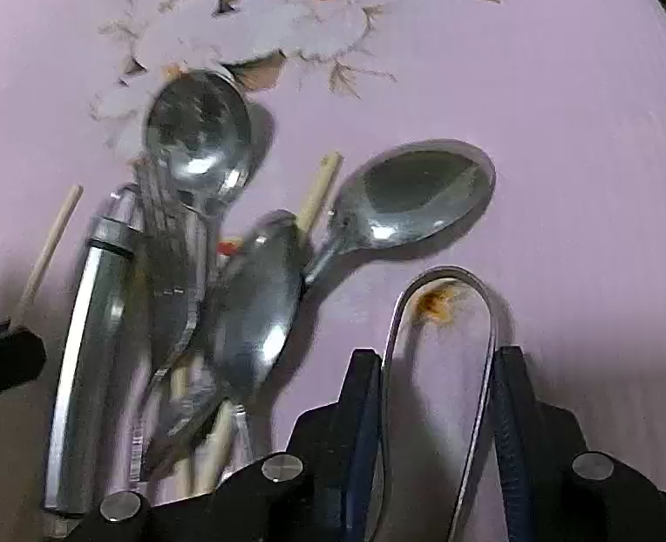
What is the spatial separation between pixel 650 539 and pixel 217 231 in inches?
5.61

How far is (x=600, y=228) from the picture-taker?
12.2 centimetres

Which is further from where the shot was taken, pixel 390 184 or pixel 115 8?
pixel 115 8

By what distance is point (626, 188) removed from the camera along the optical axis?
12.3 centimetres

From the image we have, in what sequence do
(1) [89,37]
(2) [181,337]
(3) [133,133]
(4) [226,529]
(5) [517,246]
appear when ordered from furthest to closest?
(1) [89,37], (3) [133,133], (2) [181,337], (5) [517,246], (4) [226,529]

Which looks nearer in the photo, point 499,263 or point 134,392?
point 499,263

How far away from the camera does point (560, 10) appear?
5.87 inches

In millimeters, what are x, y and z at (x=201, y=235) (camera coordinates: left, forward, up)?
(41, 164, 11)

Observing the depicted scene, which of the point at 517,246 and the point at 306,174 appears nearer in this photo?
the point at 517,246

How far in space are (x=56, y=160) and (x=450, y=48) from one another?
0.18 meters

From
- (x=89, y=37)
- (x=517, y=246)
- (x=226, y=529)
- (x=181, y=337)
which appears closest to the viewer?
(x=226, y=529)

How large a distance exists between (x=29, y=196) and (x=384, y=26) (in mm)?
179

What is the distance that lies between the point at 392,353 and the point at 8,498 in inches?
6.44

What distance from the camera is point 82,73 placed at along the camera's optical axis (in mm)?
246

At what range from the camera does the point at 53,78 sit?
0.845 feet

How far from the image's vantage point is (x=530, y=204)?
13.1cm

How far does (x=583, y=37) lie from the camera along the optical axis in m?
0.14

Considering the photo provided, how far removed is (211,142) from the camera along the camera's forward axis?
0.531 ft

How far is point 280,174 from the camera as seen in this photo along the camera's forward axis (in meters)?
0.16

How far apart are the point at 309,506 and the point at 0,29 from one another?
1.279ft

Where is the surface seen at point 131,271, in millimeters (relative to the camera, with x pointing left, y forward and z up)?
(64, 161, -1)

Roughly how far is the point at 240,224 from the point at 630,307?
113 mm

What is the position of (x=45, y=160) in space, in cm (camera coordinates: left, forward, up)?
(14.2, 23.0, 4.9)
